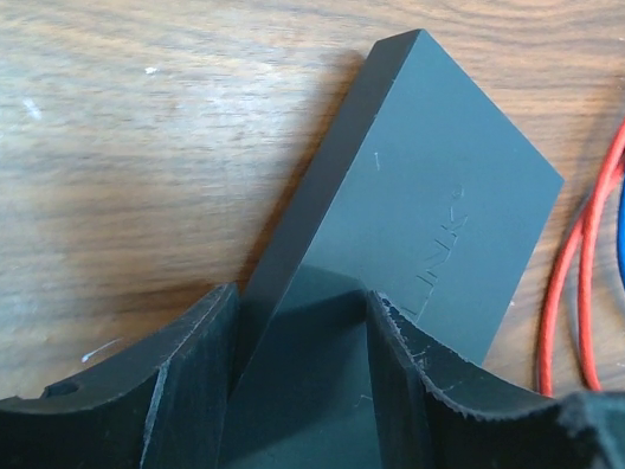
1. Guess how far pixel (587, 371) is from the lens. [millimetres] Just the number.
250
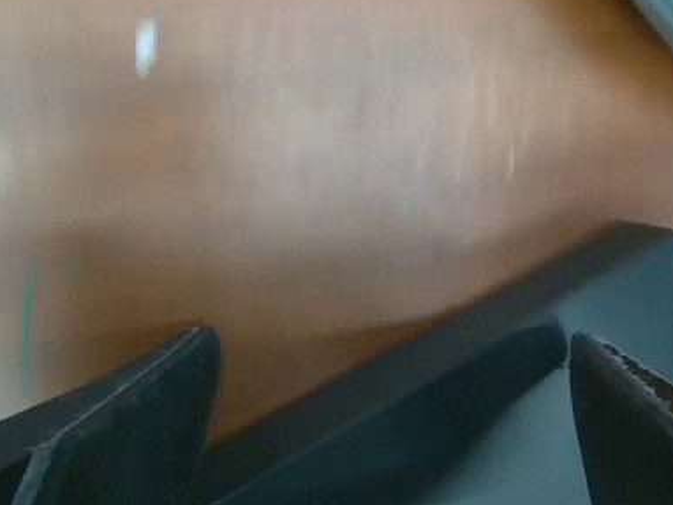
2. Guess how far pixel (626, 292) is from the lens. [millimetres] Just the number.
153
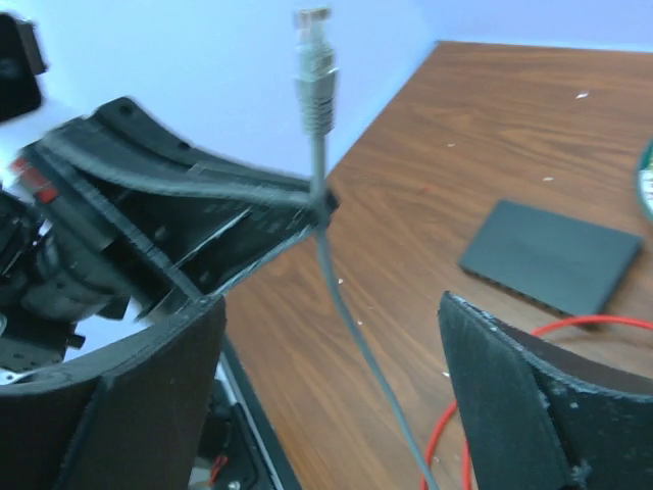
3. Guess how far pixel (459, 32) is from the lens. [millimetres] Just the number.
747
